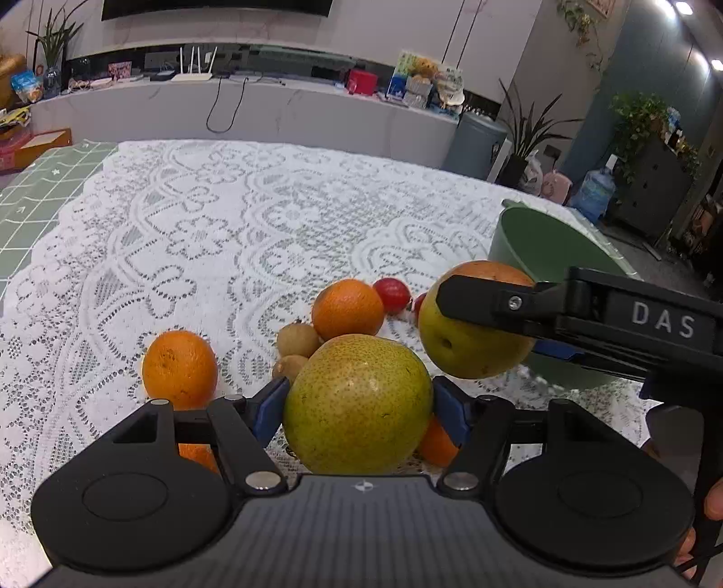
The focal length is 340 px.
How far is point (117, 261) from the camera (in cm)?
23.2
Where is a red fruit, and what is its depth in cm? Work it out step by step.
Position in the image: (395, 295)
Opposite edges: (385, 278), (402, 310)
Apparent size = sqrt((402 - 385)^2 + (310 - 278)^2) = 36 px
Real size: about 2.8 cm
Depth = focal length * real size / apparent size = 340 * 2.8 / 36 = 26.4 cm
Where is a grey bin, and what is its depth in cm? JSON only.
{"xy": [478, 139], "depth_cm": 147.3}
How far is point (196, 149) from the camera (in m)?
0.413
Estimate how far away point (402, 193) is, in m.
0.447
